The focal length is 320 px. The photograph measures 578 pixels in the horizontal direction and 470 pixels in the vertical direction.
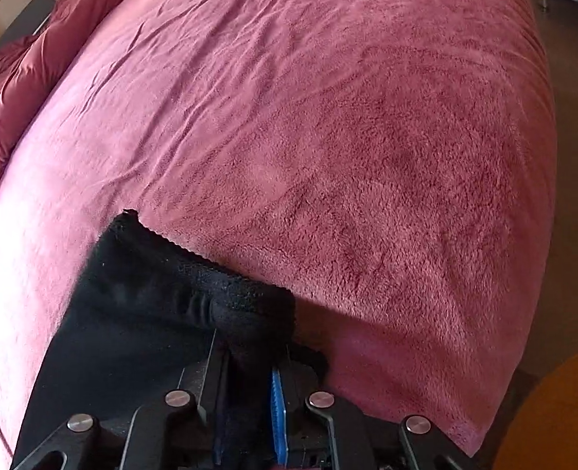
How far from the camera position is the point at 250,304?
0.11 metres

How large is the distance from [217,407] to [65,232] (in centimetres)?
21.9

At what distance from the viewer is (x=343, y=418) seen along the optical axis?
0.236 feet

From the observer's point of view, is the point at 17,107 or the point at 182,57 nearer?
the point at 182,57

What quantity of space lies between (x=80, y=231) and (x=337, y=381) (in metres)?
0.20

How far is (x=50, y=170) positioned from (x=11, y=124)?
71.7 centimetres

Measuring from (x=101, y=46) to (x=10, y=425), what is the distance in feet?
2.25

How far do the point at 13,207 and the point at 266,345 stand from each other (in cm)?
56.2

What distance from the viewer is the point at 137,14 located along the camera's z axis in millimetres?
445

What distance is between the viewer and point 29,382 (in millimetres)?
175

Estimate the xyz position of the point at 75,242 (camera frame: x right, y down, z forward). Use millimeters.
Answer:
(-155, 4, 195)

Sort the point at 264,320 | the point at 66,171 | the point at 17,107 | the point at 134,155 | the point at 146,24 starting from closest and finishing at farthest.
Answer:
the point at 264,320 < the point at 134,155 < the point at 66,171 < the point at 146,24 < the point at 17,107

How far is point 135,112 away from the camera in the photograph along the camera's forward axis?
0.23 metres

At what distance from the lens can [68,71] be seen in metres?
0.66

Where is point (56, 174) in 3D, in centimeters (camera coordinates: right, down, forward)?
(-25.9, -7.4, 28.5)

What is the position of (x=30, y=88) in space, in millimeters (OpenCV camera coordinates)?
(-789, -488, 672)

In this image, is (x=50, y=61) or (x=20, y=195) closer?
(x=20, y=195)

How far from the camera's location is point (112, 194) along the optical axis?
0.633ft

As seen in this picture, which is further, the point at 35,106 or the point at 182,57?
the point at 35,106

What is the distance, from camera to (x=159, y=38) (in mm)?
284

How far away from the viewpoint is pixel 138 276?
0.488ft

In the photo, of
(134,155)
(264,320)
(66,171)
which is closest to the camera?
(264,320)

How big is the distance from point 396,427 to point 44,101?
3.691ft
